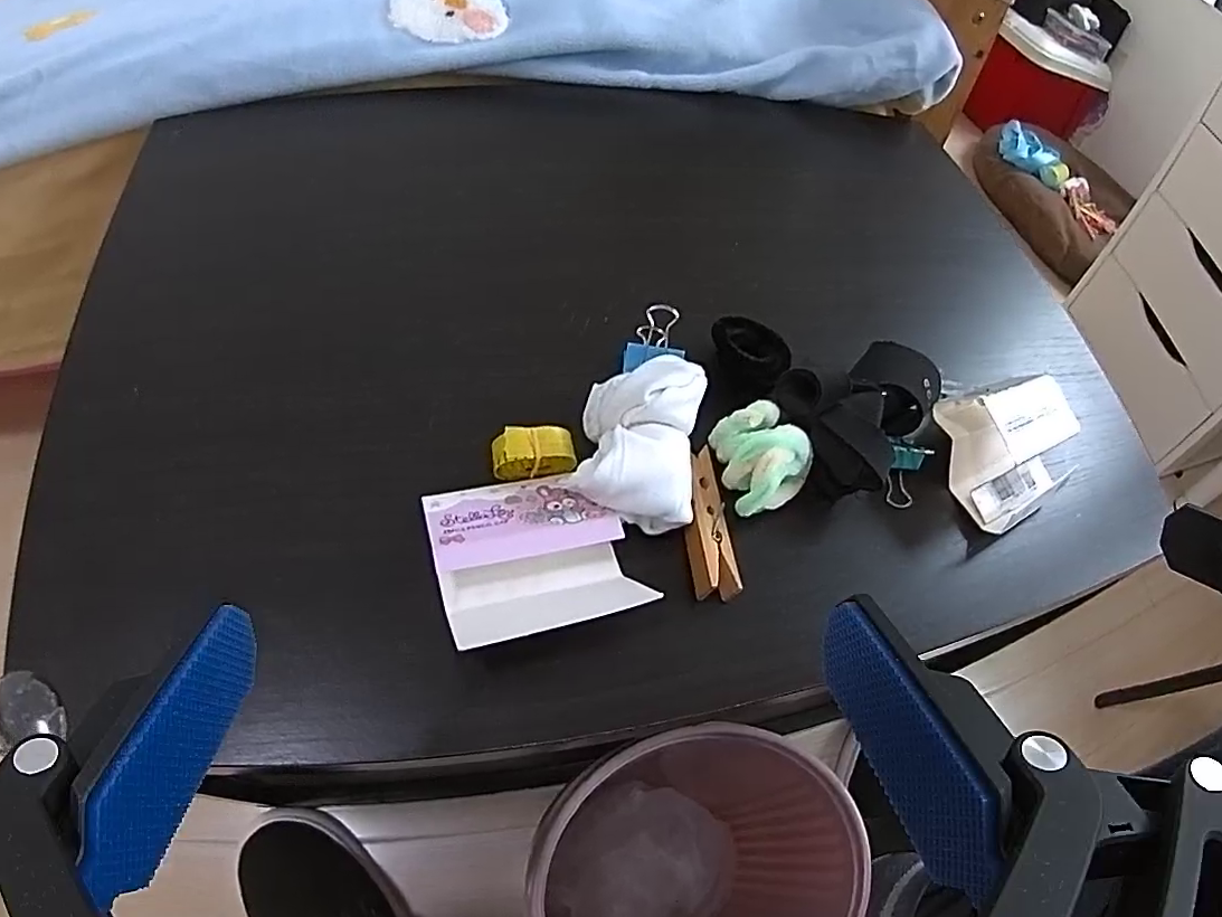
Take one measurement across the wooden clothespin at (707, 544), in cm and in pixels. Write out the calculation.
True size ≈ 4.5 cm
Edges: (692, 480), (721, 598)
Apparent size = √((721 − 692)² + (598 − 480)²) = 122 px
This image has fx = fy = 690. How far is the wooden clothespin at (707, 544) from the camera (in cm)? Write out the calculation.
Depth = focal length × true size ÷ apparent size = 690 × 4.5 ÷ 122 = 25.5 cm
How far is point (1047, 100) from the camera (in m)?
1.17
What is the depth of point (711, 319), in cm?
31.6
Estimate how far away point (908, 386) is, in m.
0.26
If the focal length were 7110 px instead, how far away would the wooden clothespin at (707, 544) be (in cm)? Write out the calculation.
Depth = focal length × true size ÷ apparent size = 7110 × 4.5 ÷ 122 = 262.3 cm
